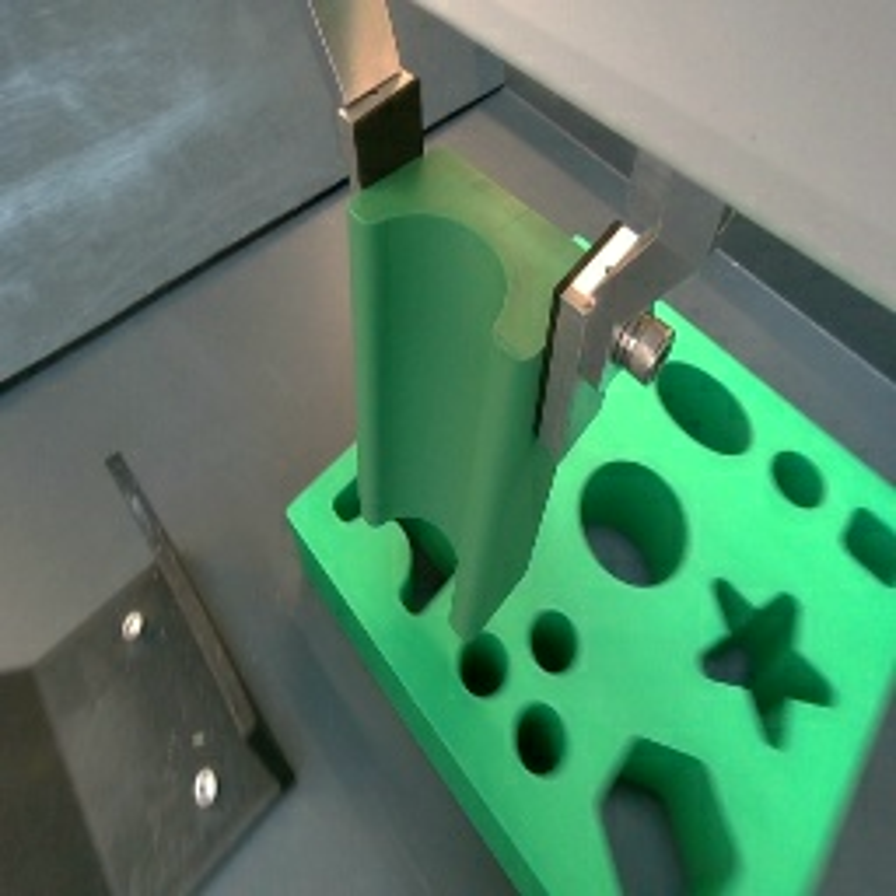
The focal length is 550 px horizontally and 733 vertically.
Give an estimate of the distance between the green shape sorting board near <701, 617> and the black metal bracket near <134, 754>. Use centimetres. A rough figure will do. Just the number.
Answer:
26
